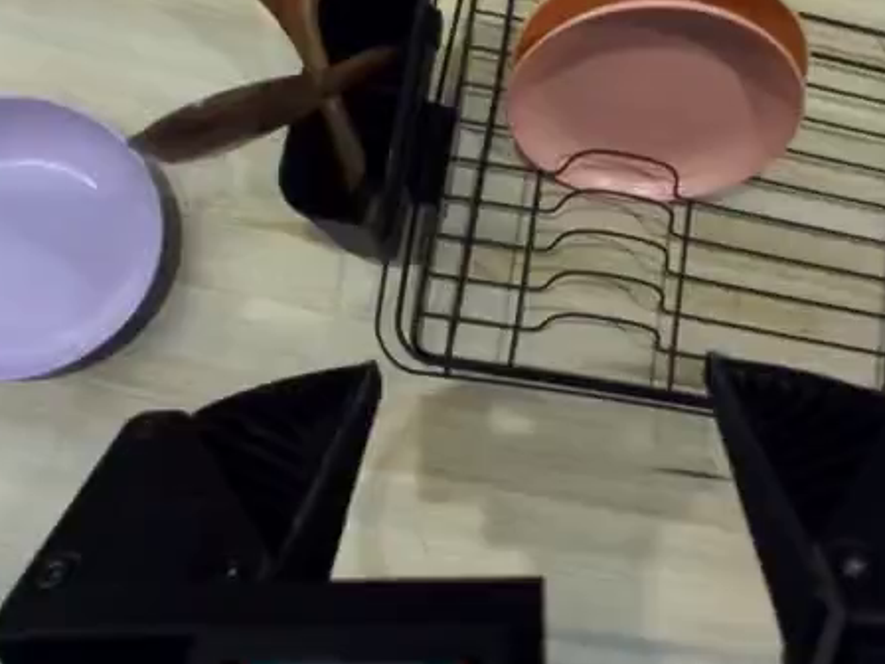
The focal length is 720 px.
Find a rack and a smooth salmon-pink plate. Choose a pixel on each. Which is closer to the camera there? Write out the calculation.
Rack: pixel (565, 289), depth ~ 50.2 cm
Smooth salmon-pink plate: pixel (656, 89), depth ~ 43.4 cm
Compare the depths: 43.4 < 50.2
Answer: smooth salmon-pink plate
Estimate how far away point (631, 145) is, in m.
0.477
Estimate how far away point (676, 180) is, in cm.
49.8
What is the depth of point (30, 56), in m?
0.473
